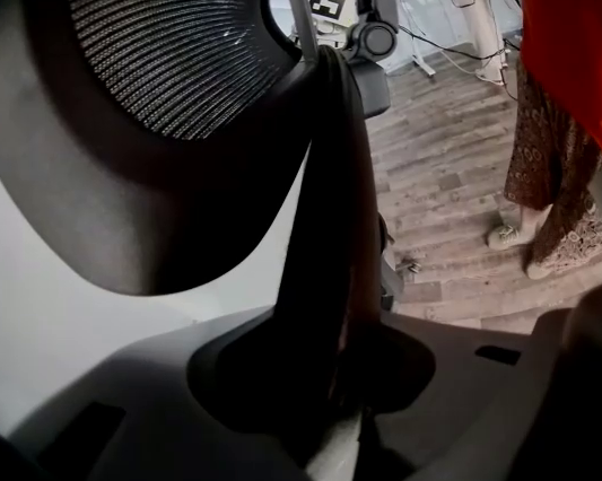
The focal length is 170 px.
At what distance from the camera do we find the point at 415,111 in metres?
1.010

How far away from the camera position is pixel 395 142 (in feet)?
3.545

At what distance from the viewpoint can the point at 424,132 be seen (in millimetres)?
926

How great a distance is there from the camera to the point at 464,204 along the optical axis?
68.1 cm

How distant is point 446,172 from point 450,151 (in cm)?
16.4

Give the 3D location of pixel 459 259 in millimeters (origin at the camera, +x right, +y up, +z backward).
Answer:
(787, -111, -664)

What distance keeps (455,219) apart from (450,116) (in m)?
0.831

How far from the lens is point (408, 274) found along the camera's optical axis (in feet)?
2.765

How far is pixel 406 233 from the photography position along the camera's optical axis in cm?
90.4

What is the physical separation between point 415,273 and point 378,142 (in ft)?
3.500

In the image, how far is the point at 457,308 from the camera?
0.616 metres

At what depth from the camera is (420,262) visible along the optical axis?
2.652 ft

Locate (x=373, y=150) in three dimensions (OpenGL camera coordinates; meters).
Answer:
(0.595, 0.735, -1.217)

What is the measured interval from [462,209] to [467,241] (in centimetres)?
17.7
